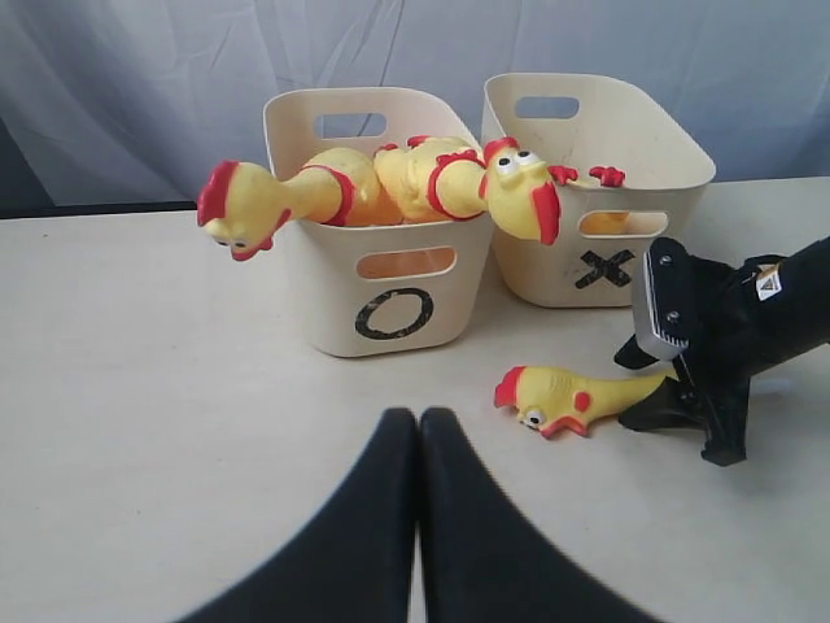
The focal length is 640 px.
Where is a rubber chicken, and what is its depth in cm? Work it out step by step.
Pixel: (554, 399)
Edge pixels: (582, 435), (584, 377)
Size in pixels = √((584 - 582)² + (435 - 377)²) = 58 px
Actual size ≈ 4.5 cm
Distance = focal length · actual size / size in pixels = 640 · 4.5 / 58 = 49.7 cm
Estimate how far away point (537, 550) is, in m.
0.073
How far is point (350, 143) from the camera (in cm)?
66.6
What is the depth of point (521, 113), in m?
0.765
